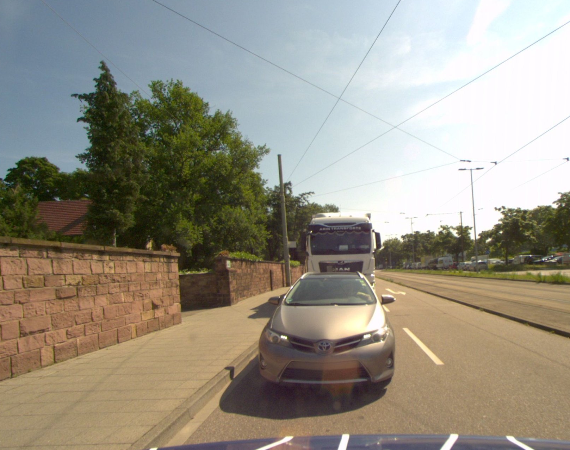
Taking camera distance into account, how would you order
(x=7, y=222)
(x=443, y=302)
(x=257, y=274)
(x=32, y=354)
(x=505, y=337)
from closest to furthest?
1. (x=32, y=354)
2. (x=505, y=337)
3. (x=443, y=302)
4. (x=257, y=274)
5. (x=7, y=222)

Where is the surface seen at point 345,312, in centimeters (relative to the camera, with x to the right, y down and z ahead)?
(93, 132, 467)

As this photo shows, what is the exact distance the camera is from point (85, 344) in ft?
20.5

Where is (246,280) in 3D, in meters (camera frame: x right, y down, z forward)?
(-1.78, 2.84, 16.45)

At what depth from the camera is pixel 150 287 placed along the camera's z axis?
8295mm

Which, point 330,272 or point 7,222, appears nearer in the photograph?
point 330,272

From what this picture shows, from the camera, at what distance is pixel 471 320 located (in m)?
8.23

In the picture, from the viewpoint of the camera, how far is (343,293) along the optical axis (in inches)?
213

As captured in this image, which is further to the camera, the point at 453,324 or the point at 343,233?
the point at 343,233

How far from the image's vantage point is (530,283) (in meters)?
16.3

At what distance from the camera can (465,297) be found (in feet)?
43.4

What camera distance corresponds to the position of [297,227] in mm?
43877

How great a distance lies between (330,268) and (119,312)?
6181 mm

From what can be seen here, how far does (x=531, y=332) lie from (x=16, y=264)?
9727 millimetres

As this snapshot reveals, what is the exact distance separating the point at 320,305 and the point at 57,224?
47.1 metres

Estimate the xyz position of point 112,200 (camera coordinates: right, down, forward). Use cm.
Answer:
(-753, -93, 1673)

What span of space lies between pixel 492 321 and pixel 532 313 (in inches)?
58.3

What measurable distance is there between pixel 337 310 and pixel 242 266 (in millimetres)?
11471

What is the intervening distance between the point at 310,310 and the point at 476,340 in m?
3.77

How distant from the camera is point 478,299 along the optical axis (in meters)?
12.0

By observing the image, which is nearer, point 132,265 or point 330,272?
point 132,265

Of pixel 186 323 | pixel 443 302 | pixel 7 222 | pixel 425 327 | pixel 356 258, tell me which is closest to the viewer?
pixel 425 327

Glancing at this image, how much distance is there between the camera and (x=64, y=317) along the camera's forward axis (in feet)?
19.5
